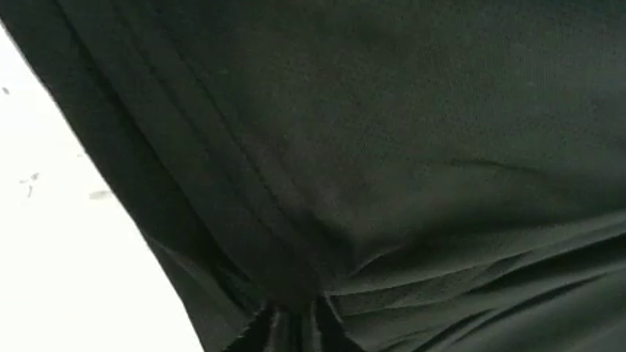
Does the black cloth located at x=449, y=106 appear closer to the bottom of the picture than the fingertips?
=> no
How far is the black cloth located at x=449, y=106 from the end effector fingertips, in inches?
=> 2.5
